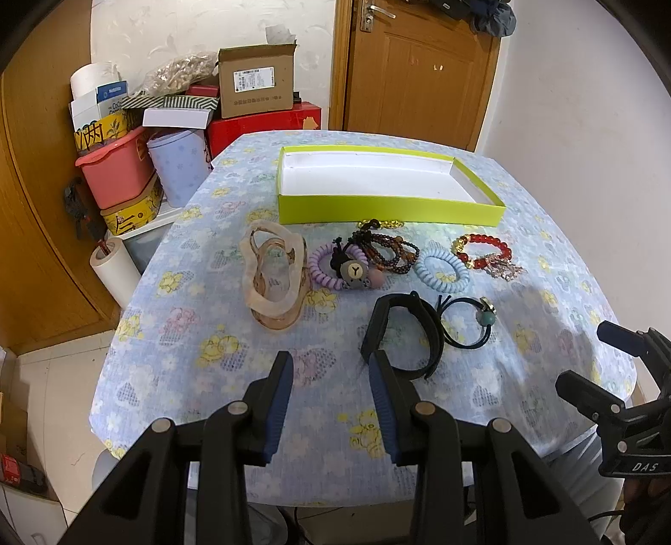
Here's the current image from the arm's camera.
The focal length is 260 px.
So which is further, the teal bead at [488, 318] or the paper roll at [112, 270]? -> the paper roll
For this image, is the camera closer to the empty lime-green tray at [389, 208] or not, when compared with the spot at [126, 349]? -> no
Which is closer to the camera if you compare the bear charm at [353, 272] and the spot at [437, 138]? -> the bear charm at [353, 272]
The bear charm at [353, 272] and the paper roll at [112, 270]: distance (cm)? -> approx. 78.8 cm
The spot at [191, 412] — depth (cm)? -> approx. 12.7 cm
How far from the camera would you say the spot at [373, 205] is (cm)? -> approx. 25.5 cm
